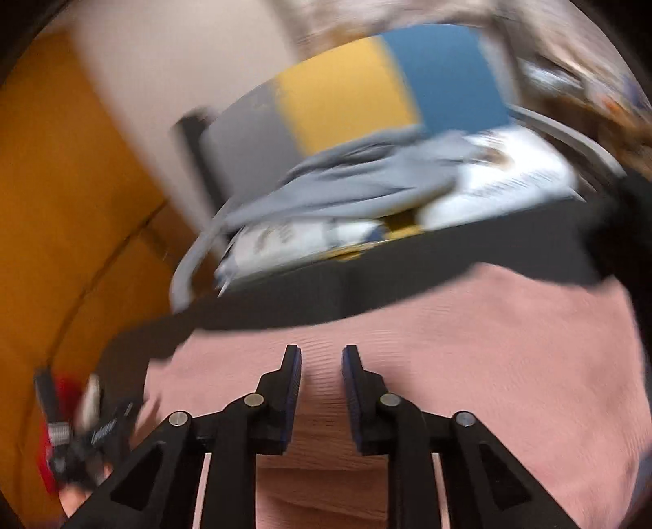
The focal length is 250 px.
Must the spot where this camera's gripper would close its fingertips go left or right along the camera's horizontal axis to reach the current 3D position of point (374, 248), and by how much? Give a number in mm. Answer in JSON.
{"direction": "right", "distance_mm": 70}

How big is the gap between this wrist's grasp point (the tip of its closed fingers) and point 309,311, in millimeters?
168

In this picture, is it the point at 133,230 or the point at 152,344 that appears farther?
the point at 133,230

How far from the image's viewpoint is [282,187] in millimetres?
722

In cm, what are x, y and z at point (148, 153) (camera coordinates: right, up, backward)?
(-97.7, 73.7, -102.7)

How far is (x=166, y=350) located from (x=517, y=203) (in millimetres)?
820

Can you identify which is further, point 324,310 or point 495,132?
point 495,132

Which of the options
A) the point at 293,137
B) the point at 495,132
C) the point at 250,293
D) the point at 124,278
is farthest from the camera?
the point at 124,278

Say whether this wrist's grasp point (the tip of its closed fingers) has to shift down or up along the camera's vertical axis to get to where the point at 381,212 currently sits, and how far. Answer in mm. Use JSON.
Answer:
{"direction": "up", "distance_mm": 202}

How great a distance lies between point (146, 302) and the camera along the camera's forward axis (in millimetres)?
961

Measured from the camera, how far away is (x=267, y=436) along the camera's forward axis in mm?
67

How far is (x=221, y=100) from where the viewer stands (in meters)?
0.846

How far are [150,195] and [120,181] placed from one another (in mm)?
207

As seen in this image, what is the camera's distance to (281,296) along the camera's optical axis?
0.341m

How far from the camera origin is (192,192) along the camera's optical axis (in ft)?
3.967

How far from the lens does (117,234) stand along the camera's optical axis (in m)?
0.879

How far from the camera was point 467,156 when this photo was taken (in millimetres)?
482

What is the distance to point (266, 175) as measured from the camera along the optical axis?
2.753 ft

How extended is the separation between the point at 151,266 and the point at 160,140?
68.5 cm

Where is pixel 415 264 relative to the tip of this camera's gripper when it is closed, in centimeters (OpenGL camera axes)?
(10.6, 5.8, -14.0)

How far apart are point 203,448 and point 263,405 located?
0.027m

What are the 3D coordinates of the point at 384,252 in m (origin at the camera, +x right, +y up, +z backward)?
(0.080, 0.038, -0.307)

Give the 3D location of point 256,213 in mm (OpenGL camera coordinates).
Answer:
(-204, 220, -753)

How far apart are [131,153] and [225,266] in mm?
1063

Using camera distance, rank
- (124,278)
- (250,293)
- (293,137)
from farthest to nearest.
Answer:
(124,278), (293,137), (250,293)

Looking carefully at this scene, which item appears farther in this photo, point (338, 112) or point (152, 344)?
point (338, 112)

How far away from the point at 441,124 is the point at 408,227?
38.9 cm
